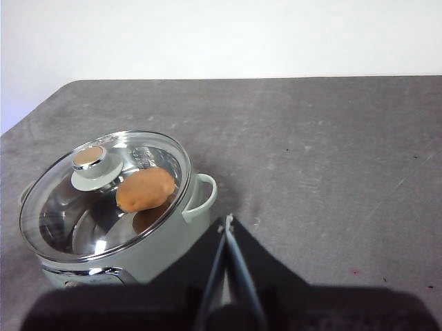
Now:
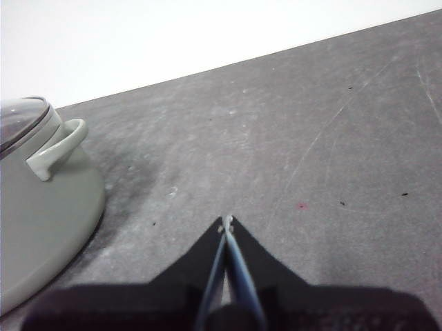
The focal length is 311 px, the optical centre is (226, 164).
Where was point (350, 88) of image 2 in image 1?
[415, 157]
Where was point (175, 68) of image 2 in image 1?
[256, 69]
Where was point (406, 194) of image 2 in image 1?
[432, 287]
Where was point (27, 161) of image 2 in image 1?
[182, 213]
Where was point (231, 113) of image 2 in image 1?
[306, 148]
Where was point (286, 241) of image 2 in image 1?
hidden
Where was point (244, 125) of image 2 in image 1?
[316, 169]
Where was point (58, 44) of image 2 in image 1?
[156, 28]
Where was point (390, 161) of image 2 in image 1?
[428, 252]
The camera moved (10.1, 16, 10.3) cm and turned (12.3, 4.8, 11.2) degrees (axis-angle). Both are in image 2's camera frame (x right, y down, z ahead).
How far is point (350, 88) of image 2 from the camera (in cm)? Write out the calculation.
Match in image 1: (415, 157)
Lens distortion: small
With the camera's turn undone = (415, 157) rotated by (-12.3, -4.8, -11.2) degrees = (384, 190)
Disparity in y = 190 − 88 = 102 px
Pixels from centre = 190 − 164 = 26 px
Depth = (focal length × move down − pixels from centre × move ahead) / disparity = (311 × 16 − 26 × 10.3) / 102 = (4976 − 267.8) / 102 = 4708.2 / 102 = 46.2 cm
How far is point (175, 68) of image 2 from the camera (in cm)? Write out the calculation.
Match in image 1: (256, 69)
Lens distortion: small
With the camera's turn undone = (256, 69) rotated by (-12.3, -4.8, -11.2) degrees = (217, 137)
Disparity in y = 137 − 68 = 69 px
Pixels from centre = 137 − 164 = -27 px
Depth = (focal length × move down − pixels from centre × move ahead) / disparity = (311 × 16 − (-27) × 10.3) / 69 = (4976 − (-278.1)) / 69 = 5254.1 / 69 = 76.1 cm
